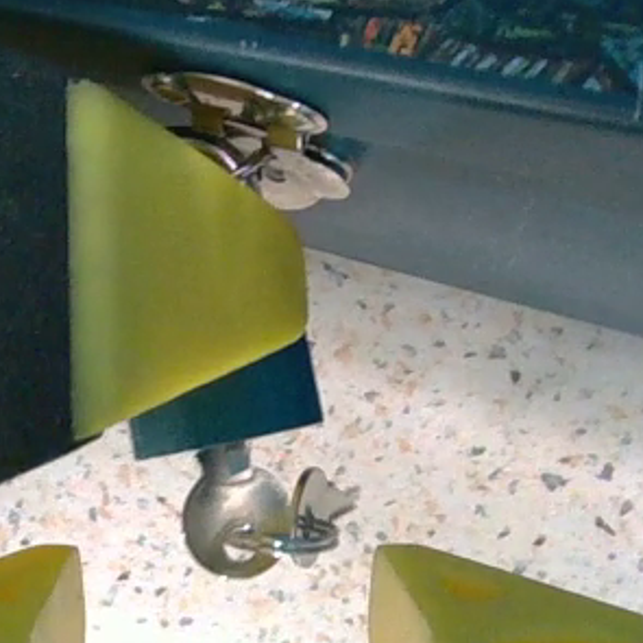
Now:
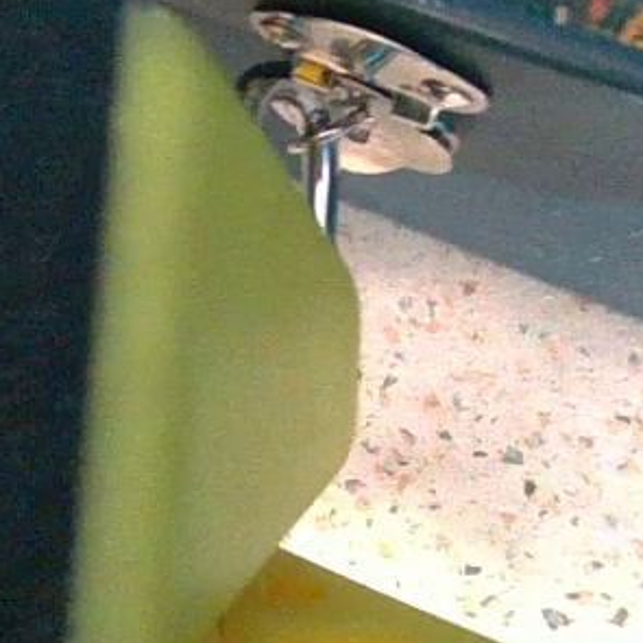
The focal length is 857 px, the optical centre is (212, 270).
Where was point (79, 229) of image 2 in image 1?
moved
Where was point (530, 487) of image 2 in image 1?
[515, 374]
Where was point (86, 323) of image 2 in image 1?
moved
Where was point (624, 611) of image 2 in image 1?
[610, 467]
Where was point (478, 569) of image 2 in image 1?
[482, 449]
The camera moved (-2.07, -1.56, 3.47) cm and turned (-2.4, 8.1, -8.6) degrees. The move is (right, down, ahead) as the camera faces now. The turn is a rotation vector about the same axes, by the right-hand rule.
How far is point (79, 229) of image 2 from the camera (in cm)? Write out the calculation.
Same point in image 1: it moved, so can't triangulate
Estimated depth ≈ 4.1 cm
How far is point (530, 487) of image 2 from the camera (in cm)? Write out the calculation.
Same point in image 1: (515, 374)
Lens distortion: small
With the camera's turn undone = (515, 374) rotated by (2.4, -8.1, 8.6) degrees = (368, 368)
Shift in x = 368 − 530 = -162 px
Pixels from centre = 368 − 212 = 156 px
Depth = (focal length × move right − pixels from centre × move ahead) / shift = (857 × (-2.07) − 156 × 3.47) / (-162) = (-1773.99 − 541.32) / (-162) = -2315.31 / (-162) = 14.3 cm
